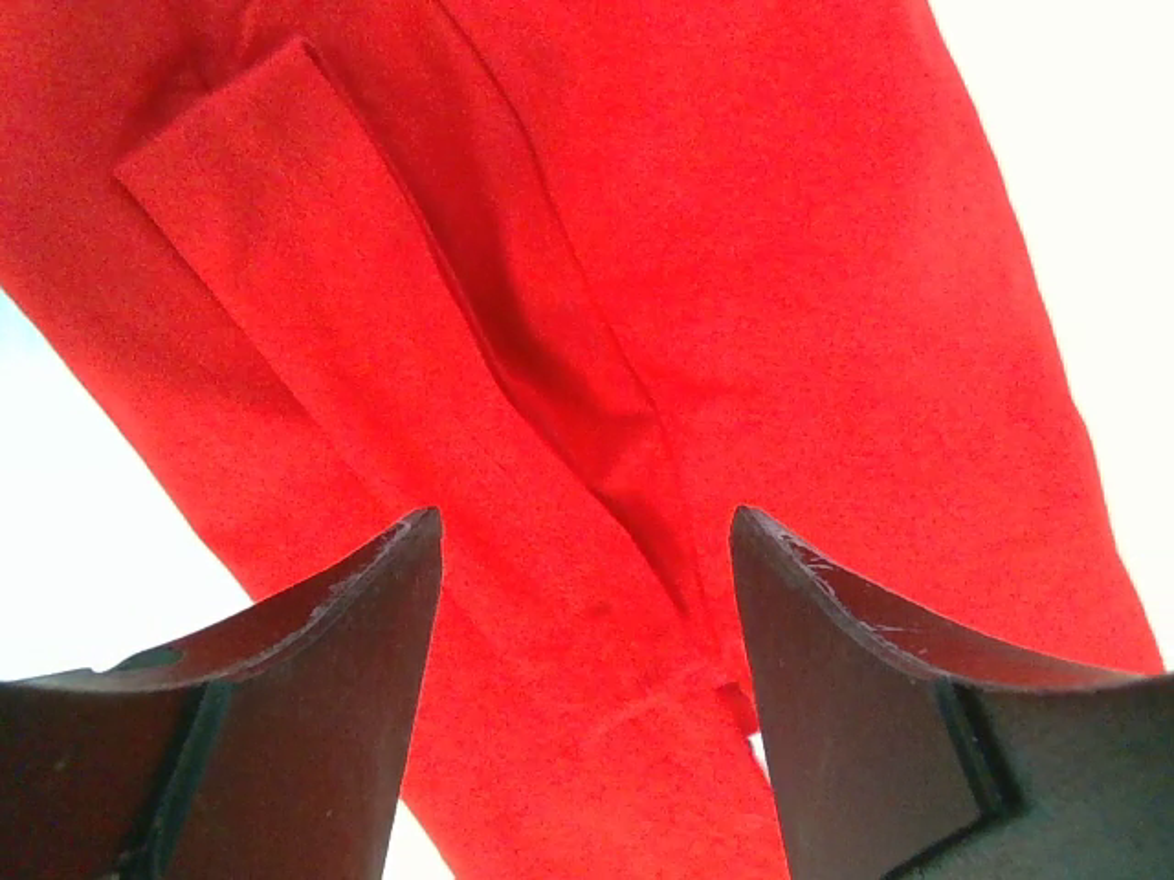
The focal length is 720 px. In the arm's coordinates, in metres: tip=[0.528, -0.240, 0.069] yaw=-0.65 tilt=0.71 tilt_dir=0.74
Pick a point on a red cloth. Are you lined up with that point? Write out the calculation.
Red cloth: pixel (580, 275)
Where the gripper would land if it went straight down: (562, 484)
Error right in the image: about 0.005 m
Error up in the image: about 0.054 m
Image right, in the arm's axes = (cos(yaw), sin(yaw)) = (cos(-0.65), sin(-0.65)) = (0.796, -0.605)
Image up, in the arm's axes = (-sin(yaw), cos(yaw)) = (0.605, 0.796)
Move = error right * image right + error up * image up = 0.005 * (0.796, -0.605) + 0.054 * (0.605, 0.796) = (0.037, 0.040) m
New position = tip + move = (0.528, -0.240) + (0.037, 0.040) = (0.565, -0.200) m
Distance to move = sqrt(0.037^2 + 0.040^2) = 0.054 m
Lined up (within 0.02 m)? 0.054 >= 0.02, so no
